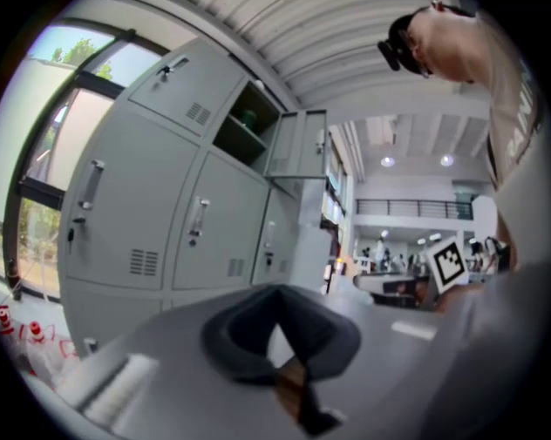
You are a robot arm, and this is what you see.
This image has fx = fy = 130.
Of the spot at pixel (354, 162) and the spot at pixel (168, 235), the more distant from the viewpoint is the spot at pixel (354, 162).
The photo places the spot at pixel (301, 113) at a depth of 557 mm.
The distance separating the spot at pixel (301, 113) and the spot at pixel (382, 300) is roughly 792 mm.
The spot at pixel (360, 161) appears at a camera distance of 4793 mm.
